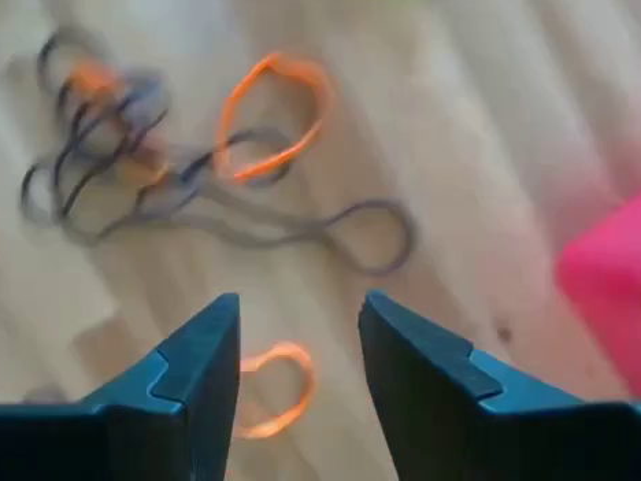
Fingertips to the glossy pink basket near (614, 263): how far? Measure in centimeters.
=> 16.7 cm
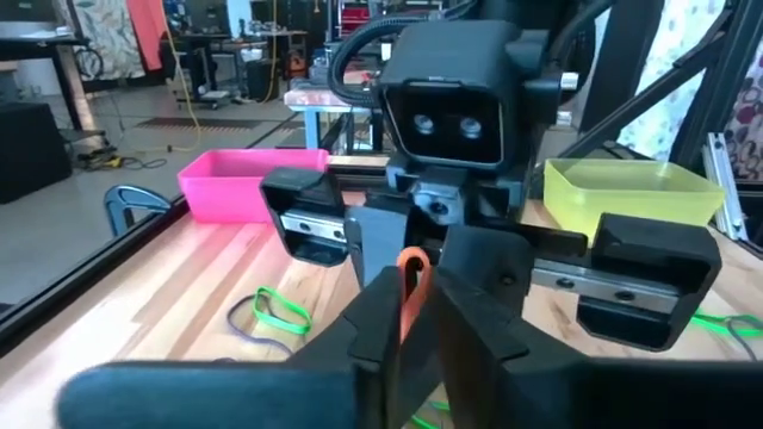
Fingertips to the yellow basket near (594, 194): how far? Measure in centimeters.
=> 42.6 cm
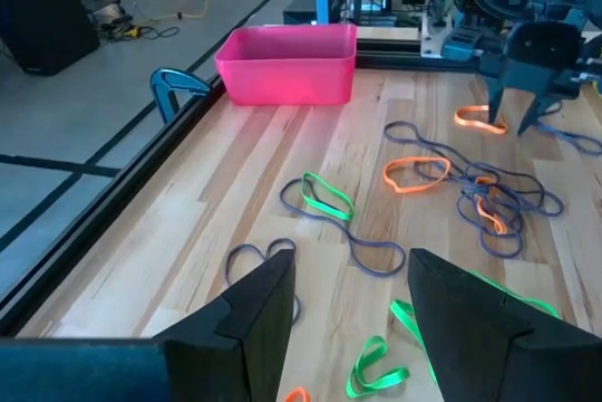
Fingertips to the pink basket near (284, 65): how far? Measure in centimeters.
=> 39.6 cm
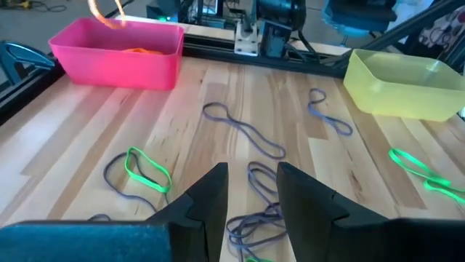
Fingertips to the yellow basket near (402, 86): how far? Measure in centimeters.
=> 37.4 cm
